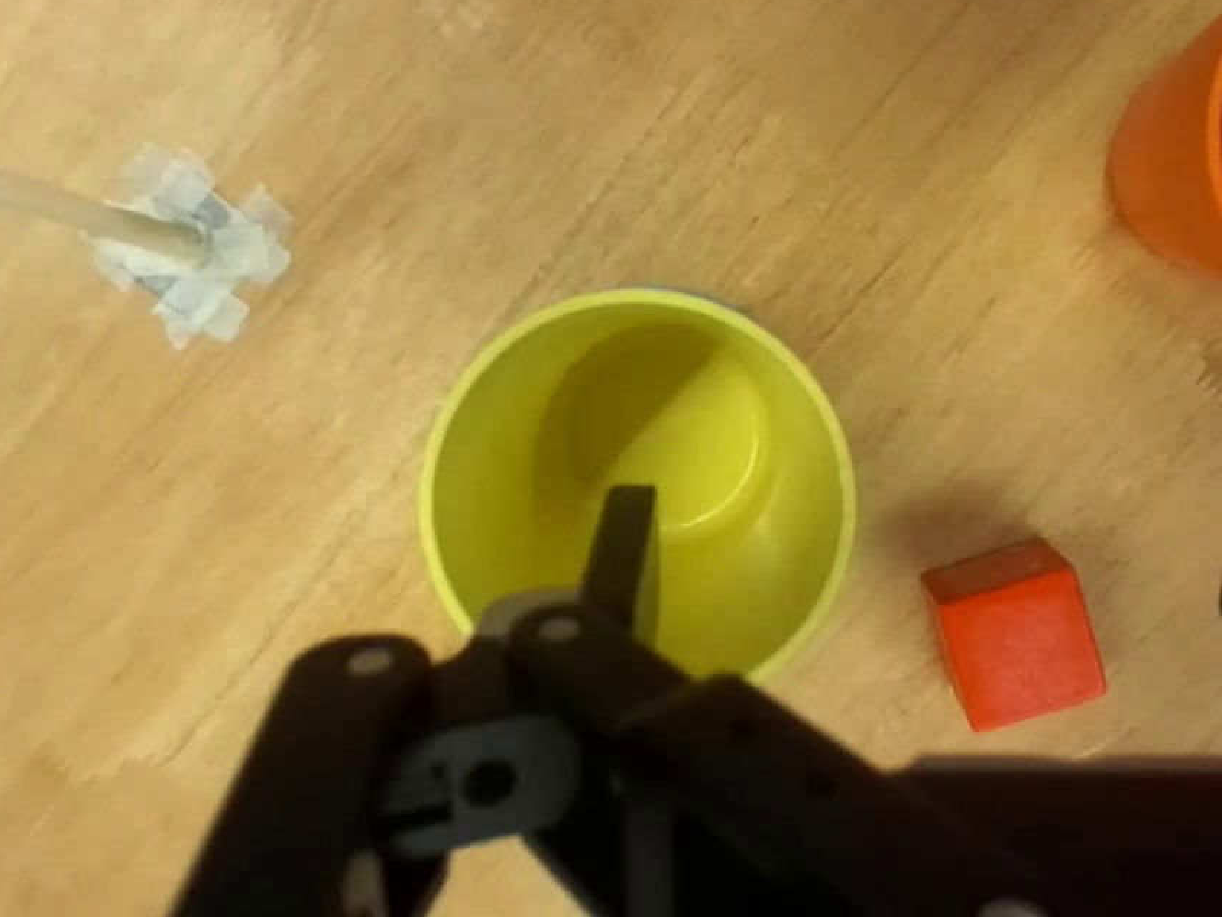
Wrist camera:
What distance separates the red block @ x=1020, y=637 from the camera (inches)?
about 11 in
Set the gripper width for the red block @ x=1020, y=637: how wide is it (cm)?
about 4 cm
